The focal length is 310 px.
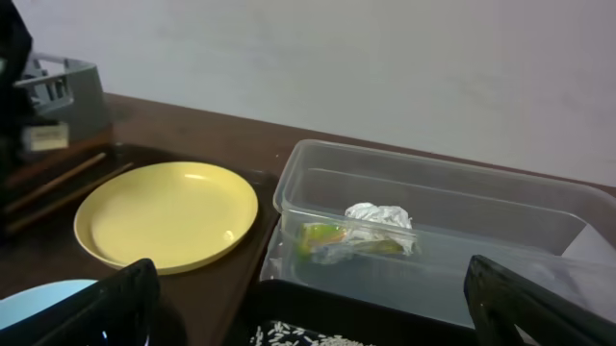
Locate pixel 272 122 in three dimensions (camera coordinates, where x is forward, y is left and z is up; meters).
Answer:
(0.636, 0.066, 0.100)

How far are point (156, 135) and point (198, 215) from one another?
0.24 meters

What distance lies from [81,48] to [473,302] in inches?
31.89

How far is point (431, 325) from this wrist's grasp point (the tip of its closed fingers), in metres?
0.19

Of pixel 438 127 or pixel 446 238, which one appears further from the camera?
pixel 438 127

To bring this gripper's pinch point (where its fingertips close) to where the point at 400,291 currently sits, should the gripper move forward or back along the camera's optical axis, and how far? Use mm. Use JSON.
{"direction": "forward", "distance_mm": 171}

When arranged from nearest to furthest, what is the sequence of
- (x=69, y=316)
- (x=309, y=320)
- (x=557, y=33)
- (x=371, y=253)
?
1. (x=69, y=316)
2. (x=309, y=320)
3. (x=371, y=253)
4. (x=557, y=33)

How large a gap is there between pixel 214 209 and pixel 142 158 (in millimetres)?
165

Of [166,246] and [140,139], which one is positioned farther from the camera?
[140,139]

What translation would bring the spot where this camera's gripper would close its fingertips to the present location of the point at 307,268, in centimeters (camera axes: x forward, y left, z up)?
(20.6, -0.2, -5.9)

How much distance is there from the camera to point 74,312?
0.06 m

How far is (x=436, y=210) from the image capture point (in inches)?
14.03

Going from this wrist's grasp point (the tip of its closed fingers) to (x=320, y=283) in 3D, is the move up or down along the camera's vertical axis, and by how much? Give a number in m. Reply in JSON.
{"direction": "down", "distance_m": 0.068}

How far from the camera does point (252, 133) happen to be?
583mm

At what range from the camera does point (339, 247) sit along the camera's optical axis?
287 millimetres

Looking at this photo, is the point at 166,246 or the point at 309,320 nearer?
the point at 309,320

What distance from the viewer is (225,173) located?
0.42 metres

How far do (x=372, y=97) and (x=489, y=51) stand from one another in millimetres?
198

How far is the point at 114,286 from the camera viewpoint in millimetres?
76

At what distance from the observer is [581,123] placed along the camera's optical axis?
1.725 ft

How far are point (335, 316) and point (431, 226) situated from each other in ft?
0.59

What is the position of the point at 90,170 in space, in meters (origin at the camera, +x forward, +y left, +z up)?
(0.416, 0.288, 0.001)

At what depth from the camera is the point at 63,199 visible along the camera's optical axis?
361 mm

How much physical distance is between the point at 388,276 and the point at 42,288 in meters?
0.26

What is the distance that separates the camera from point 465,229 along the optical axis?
0.36m

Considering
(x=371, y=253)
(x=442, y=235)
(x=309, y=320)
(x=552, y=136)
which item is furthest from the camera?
(x=552, y=136)

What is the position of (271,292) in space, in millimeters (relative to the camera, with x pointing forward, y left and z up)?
(257, 27, -100)
